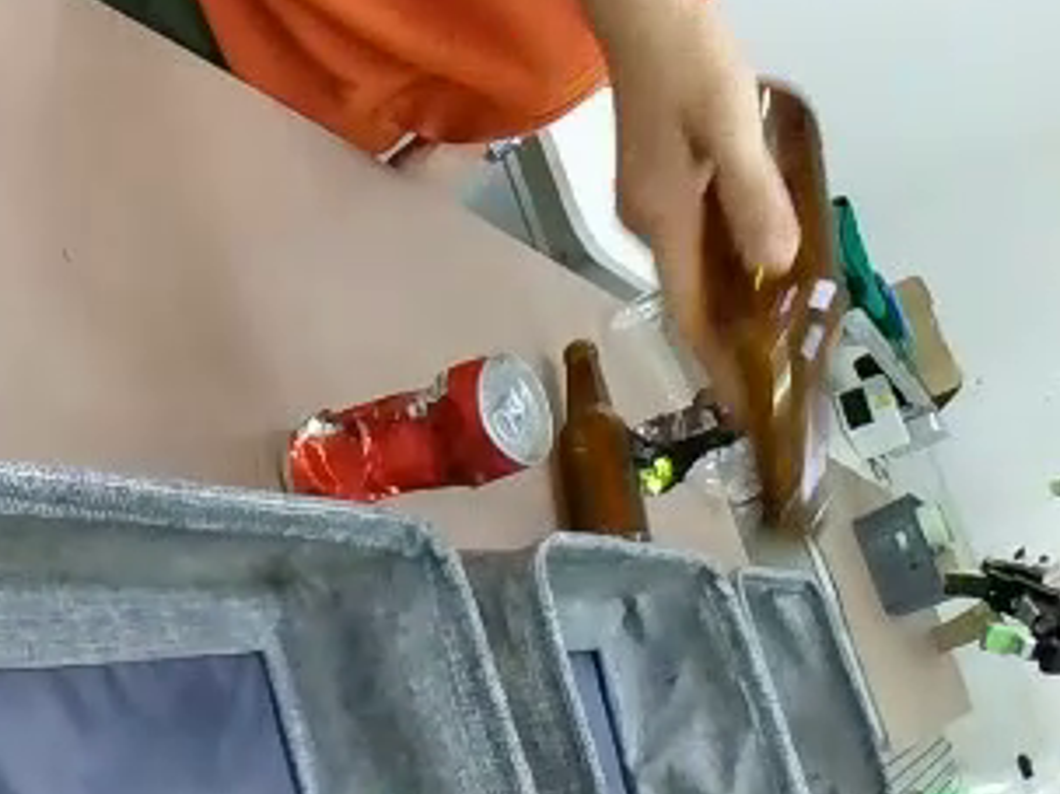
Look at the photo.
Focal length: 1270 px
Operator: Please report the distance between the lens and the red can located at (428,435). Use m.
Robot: 0.549 m
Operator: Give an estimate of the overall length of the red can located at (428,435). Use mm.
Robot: 126 mm
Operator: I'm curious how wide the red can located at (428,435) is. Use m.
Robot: 0.044 m
